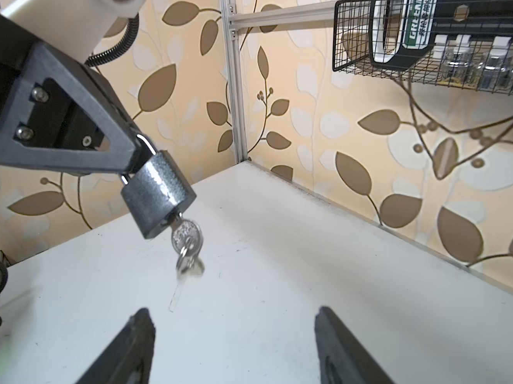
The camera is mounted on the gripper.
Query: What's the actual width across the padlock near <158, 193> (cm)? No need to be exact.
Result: It's about 3 centimeters across.
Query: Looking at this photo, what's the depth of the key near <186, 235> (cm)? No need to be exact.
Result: Somewhere near 12 centimeters.
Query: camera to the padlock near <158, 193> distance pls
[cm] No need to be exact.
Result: It's 12 centimeters away.
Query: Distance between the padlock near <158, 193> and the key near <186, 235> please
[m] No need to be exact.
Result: Roughly 0.02 meters.
